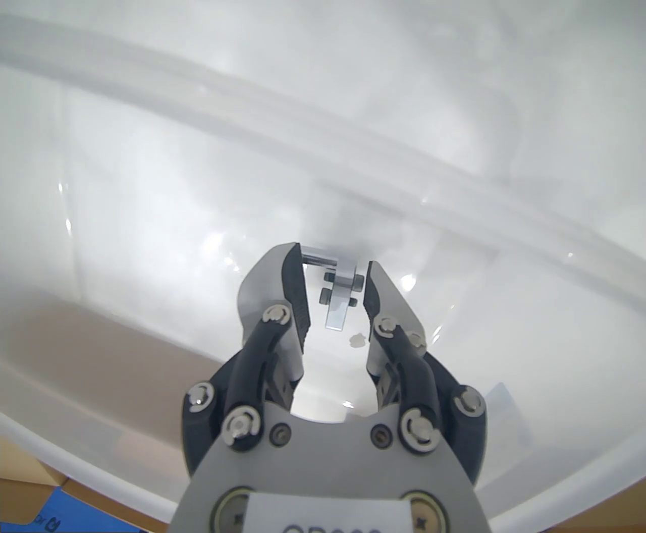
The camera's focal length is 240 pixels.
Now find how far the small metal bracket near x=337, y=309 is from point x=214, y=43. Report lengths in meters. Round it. 0.14 meters or so.
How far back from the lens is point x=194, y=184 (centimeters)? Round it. The camera is 13 centimeters from point x=194, y=184.
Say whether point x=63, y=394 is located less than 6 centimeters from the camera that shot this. nope
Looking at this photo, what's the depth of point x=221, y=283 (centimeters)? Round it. Somewhere near 16 centimeters.
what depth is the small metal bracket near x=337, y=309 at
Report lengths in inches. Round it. 5 inches from the camera.
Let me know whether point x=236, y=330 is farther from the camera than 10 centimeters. yep
